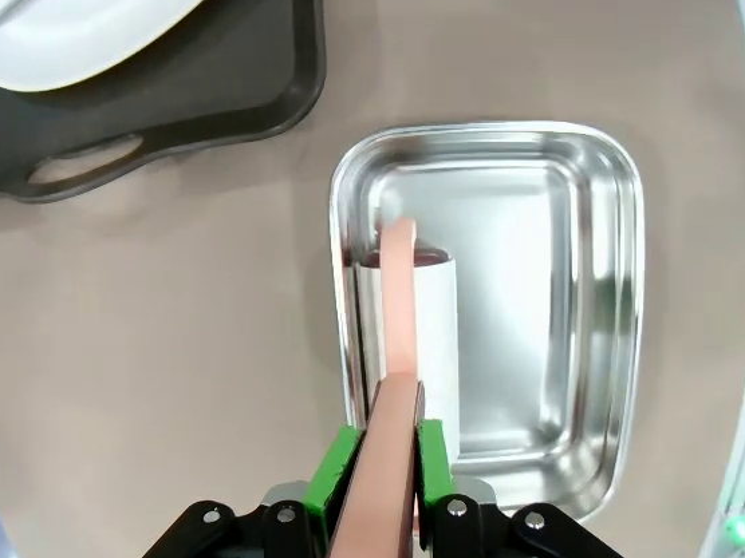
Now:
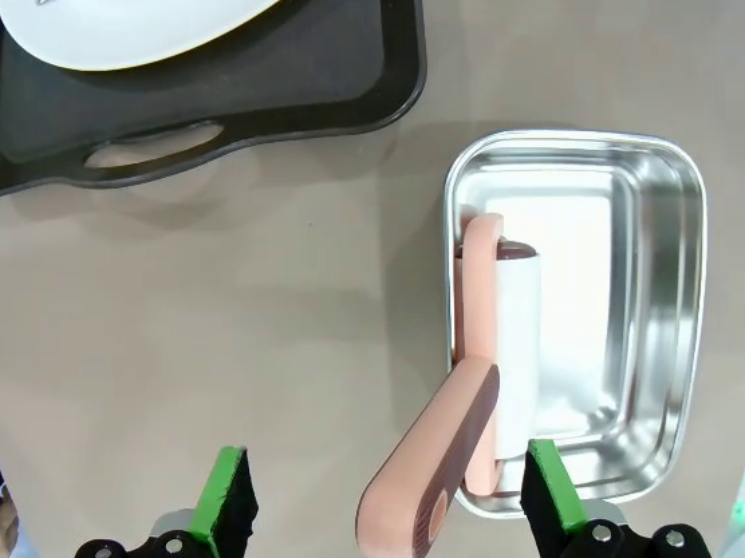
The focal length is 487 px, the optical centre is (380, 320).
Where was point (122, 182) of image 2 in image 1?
[49, 197]
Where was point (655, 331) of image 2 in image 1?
[600, 339]
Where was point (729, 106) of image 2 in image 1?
[689, 89]
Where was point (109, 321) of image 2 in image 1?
[56, 328]
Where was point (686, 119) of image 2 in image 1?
[637, 105]
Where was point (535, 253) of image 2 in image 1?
[447, 259]
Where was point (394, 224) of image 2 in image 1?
[310, 229]
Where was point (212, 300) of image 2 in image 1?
[143, 307]
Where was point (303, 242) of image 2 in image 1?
[223, 250]
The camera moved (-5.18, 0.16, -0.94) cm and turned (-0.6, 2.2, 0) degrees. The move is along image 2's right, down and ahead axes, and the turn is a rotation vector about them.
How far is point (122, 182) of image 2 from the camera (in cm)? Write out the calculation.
Same point in image 1: (49, 197)
Lens distortion: too large to triangulate
Depth ≈ 20.1 cm
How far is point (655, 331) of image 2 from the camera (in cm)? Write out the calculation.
Same point in image 1: (600, 339)
Lens distortion: too large to triangulate
Depth ≈ 23.9 cm
